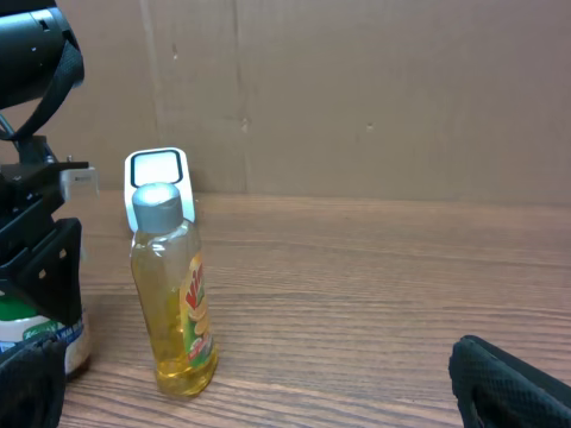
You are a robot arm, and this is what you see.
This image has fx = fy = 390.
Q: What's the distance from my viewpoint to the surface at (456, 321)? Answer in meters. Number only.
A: 0.368
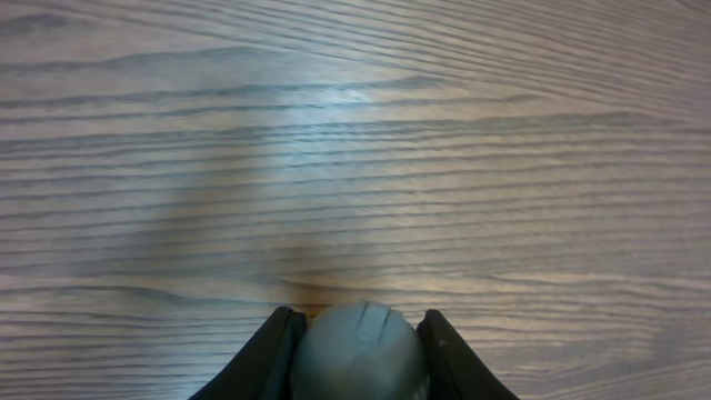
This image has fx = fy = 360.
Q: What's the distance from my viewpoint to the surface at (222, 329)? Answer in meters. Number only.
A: 0.195
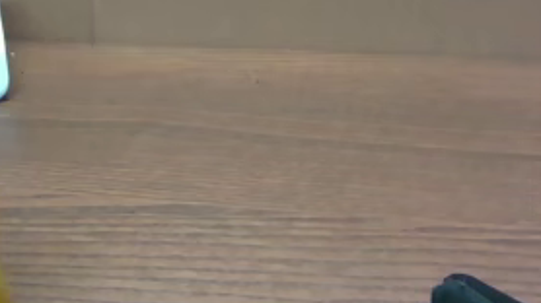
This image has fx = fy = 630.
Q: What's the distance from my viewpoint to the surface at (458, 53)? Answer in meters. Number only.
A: 0.633
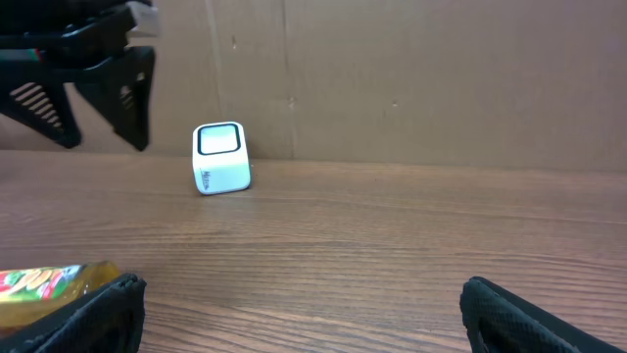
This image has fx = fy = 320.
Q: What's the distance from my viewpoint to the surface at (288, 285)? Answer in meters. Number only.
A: 0.343
